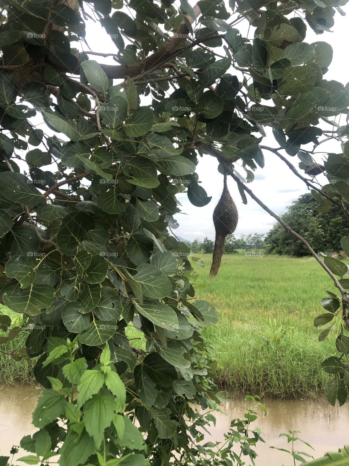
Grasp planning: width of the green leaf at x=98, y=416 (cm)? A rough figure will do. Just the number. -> 5
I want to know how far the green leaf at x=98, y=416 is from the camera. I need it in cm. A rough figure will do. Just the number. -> 79
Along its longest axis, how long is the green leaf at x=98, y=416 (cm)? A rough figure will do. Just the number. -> 10
